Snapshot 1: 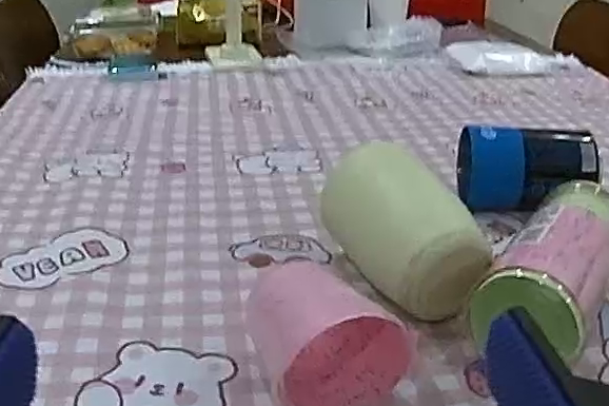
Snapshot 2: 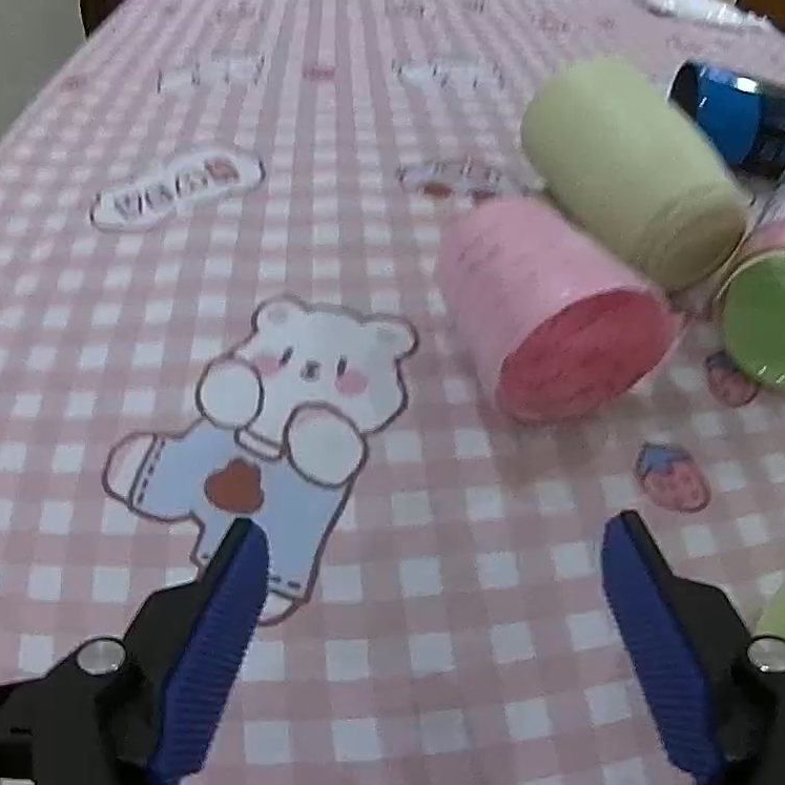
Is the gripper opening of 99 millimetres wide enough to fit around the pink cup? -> yes
